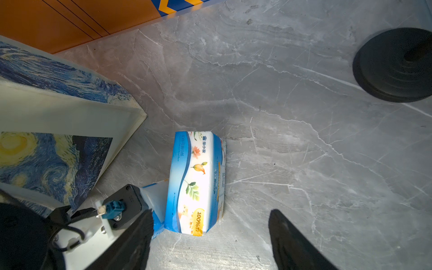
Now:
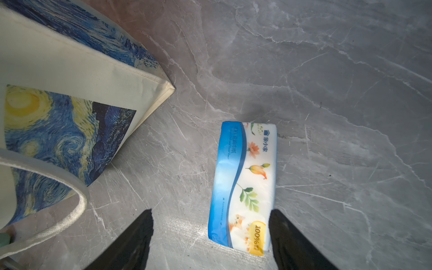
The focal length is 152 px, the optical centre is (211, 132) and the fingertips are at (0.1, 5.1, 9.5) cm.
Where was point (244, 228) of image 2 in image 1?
[189, 215]
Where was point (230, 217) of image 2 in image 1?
[179, 208]
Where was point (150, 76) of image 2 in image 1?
[121, 108]
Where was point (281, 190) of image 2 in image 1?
[239, 184]
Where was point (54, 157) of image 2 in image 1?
[40, 186]
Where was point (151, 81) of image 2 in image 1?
[123, 112]
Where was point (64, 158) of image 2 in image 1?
[50, 186]
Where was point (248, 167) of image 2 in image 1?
[192, 166]
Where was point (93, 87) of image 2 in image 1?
[72, 124]
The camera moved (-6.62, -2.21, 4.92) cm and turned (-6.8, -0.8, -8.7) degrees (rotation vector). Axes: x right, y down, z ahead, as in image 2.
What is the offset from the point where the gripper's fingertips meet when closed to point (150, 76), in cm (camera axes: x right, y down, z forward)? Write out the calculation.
Match in image 1: (121, 108)
Lens distortion: small
Corrected for the turn = (121, 108) rotated by (6.8, 0.8, 8.7) degrees = (127, 76)
Parallax in x = 127 - 150 = -23 px
Pixels from centre = 127 - 211 = -84 px
Depth = (focal length × move right - pixels from centre × move ahead) / parallax = (152 × (-6.62) - (-84) × 4.92) / (-23) = (-1006.24 - (-413.28)) / (-23) = -592.96 / (-23) = 25.8 cm
Right of the camera ≈ -10.4 cm
Down from the camera ≈ -8.8 cm
From the fingertips = (right, down, depth) - fingertips = (-10.4, -8.8, 25.8) - (0.1, 5.1, 9.5) = (-10.5, -13.9, 16.3) cm
If I closed now, would that point be between the fingertips? no
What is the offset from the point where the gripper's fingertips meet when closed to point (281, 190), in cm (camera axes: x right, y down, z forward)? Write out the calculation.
Match in image 1: (239, 184)
Lens distortion: small
Corrected for the turn = (239, 184) rotated by (6.8, 0.8, 8.7) degrees = (234, 168)
Parallax in x = 234 - 281 = -47 px
Pixels from centre = 234 - 211 = 23 px
Depth = (focal length × move right - pixels from centre × move ahead) / parallax = (152 × (-6.62) - 23 × 4.92) / (-47) = (-1006.24 - 113.16) / (-47) = -1119.4 / (-47) = 23.8 cm
Right of the camera ≈ 11.0 cm
Down from the camera ≈ 8.6 cm
From the fingertips = (right, down, depth) - fingertips = (11.0, 8.6, 23.8) - (0.1, 5.1, 9.5) = (10.9, 3.5, 14.3) cm
If I closed now, would that point be between the fingertips? no
